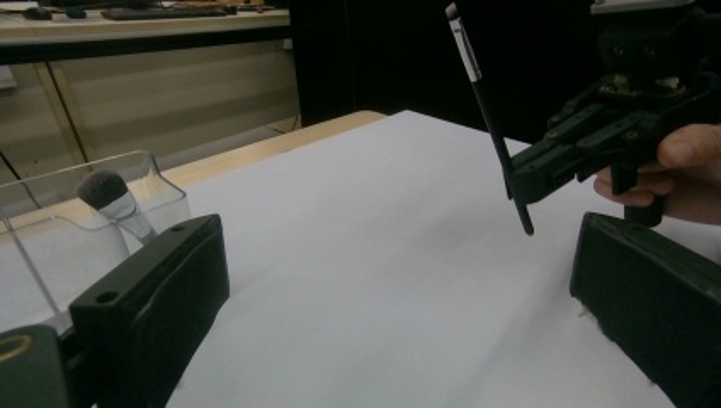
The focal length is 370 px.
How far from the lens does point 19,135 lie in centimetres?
110.9

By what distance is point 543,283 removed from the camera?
0.30 meters

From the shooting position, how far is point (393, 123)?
0.63 meters

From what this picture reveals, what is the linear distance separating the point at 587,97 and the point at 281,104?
177.6cm

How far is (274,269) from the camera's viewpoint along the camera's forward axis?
1.007 feet

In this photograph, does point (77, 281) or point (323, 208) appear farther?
point (323, 208)

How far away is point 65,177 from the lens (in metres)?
0.23

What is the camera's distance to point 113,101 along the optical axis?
4.208ft

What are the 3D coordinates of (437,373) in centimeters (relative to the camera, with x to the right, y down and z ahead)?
(4.8, 10.6, 23.0)

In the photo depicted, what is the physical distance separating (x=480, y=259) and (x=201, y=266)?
288mm

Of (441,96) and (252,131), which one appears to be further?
(252,131)

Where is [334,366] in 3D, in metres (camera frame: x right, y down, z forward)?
(-0.017, 0.102, 0.232)

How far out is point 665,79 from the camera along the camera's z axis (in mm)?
215

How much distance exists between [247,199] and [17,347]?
0.36 m

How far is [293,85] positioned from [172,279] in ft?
6.41

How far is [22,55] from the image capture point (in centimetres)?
78.4

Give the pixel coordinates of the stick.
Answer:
(487, 119)

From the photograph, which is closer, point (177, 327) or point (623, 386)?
point (177, 327)
